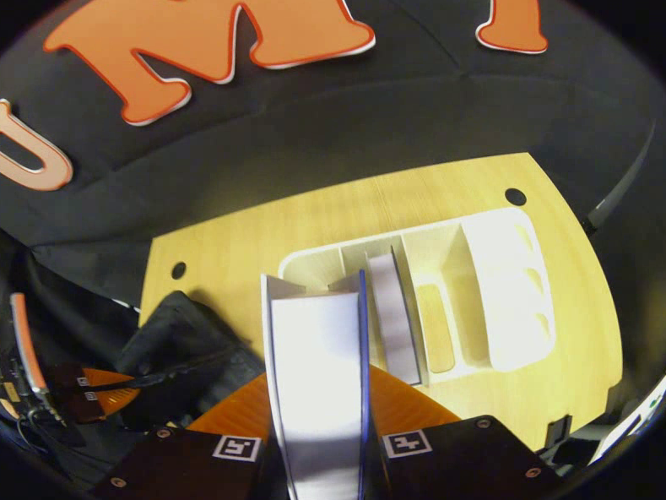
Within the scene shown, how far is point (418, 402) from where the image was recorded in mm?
96

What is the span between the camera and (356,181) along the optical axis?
2.026ft

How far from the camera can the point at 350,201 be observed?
60.2cm

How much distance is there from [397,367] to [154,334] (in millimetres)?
483

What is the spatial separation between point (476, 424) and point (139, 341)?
608 millimetres

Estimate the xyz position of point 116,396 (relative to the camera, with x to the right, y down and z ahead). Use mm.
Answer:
(-245, 193, 191)

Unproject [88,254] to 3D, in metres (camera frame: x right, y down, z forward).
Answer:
(-0.843, 0.014, 0.653)

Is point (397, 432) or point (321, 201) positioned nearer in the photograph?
point (397, 432)

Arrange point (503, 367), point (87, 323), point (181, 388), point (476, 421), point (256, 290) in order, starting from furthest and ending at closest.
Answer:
point (87, 323) > point (256, 290) > point (181, 388) > point (503, 367) > point (476, 421)

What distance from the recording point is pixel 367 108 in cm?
38.2

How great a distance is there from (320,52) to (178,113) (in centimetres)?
22.4

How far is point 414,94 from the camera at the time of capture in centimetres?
35.4

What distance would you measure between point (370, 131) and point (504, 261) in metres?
0.331

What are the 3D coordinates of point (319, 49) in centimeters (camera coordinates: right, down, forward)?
(-1.0, -28.6, 25.2)

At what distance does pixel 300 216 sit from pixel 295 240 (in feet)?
0.226

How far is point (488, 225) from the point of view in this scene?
0.315 meters

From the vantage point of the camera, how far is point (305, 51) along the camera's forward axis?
25.3 centimetres

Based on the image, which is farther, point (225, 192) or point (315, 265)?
point (225, 192)

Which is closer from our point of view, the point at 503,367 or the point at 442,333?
the point at 503,367

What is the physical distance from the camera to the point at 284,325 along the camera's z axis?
10.0 centimetres

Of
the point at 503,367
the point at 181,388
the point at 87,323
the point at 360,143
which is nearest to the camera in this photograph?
the point at 503,367

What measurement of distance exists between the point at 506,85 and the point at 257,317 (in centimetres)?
69.7

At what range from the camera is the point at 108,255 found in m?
0.702
